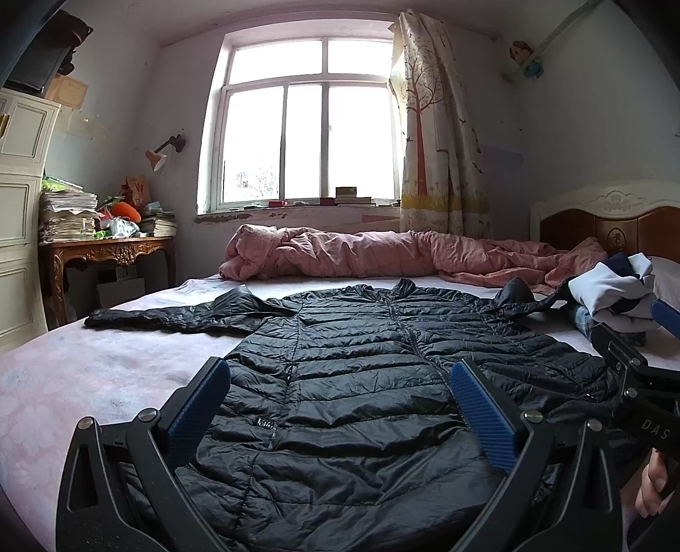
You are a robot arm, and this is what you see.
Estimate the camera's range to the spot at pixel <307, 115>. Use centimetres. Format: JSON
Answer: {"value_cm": 151}
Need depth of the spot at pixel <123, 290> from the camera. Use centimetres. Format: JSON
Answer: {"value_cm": 116}
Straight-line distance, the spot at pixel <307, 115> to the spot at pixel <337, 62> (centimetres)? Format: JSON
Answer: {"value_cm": 57}
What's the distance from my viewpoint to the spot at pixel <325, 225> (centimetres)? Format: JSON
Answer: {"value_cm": 144}
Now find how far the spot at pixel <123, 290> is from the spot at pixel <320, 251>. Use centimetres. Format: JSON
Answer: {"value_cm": 121}
